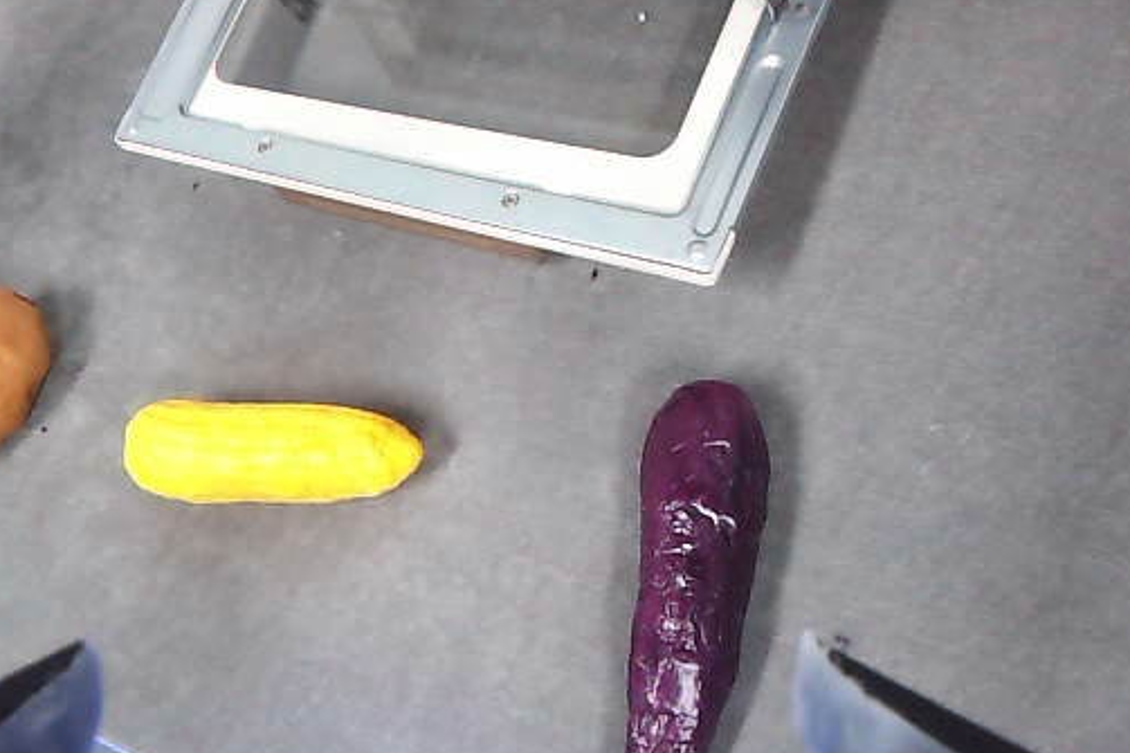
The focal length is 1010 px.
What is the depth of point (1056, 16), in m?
0.368
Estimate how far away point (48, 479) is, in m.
0.487
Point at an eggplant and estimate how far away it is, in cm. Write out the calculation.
Position in the image: (706, 452)
Endpoints: (633, 627), (741, 635)
Apparent size = √((741 − 633)² + (635 − 627)²) = 108 px
Real size ≈ 3.5 cm
Distance = focal length × real size ÷ apparent size = 1010 × 3.5 ÷ 108 = 32.7 cm
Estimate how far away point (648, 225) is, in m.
0.356
